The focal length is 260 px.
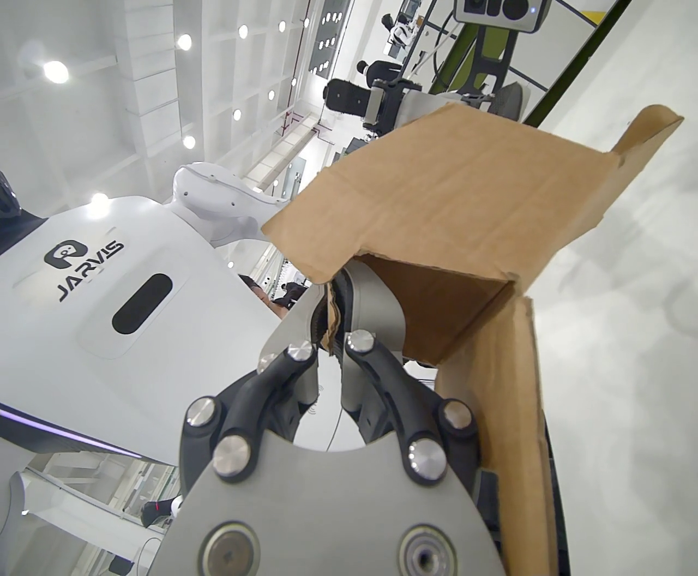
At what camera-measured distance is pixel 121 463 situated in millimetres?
3457

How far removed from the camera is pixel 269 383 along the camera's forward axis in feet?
0.24

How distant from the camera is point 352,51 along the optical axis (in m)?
5.10

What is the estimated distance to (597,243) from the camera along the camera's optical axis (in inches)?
11.12

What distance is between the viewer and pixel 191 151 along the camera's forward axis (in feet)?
13.57

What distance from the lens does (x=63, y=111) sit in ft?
7.81

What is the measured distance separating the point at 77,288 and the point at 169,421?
0.15 metres

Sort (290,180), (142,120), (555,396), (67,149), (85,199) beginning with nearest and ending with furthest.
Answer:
(555,396)
(67,149)
(85,199)
(142,120)
(290,180)

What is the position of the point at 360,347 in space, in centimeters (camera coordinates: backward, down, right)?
(-8.0, 2.2, 0.7)

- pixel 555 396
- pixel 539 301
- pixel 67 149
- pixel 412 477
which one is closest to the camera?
pixel 412 477

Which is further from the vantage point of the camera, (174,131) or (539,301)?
(174,131)

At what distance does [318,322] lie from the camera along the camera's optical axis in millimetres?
104

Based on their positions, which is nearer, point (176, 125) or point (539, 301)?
point (539, 301)

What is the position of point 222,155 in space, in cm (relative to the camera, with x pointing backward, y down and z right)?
(-472.0, -219.6, -206.0)

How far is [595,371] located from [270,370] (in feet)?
1.09

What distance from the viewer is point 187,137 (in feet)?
13.11

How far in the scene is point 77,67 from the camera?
91.50 inches

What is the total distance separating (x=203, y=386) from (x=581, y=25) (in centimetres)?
240.0

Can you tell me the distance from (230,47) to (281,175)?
7.652 ft

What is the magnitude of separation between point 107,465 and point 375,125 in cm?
526.4

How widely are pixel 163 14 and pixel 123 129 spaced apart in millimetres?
1440

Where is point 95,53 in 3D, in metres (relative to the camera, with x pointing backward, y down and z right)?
(-2.422, -2.279, -2.455)

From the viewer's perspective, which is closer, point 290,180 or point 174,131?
point 174,131
